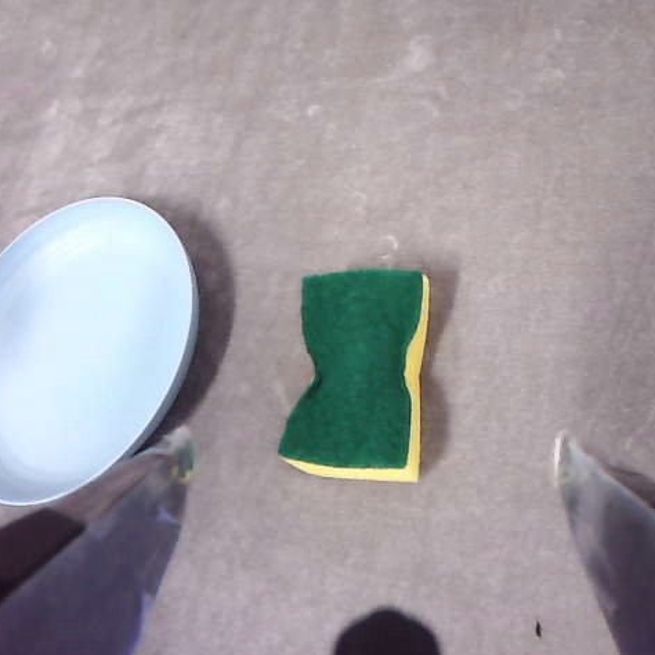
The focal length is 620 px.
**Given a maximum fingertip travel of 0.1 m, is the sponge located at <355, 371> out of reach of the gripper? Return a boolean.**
true

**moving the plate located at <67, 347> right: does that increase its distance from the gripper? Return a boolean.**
false

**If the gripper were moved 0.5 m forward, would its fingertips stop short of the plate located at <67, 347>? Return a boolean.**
false

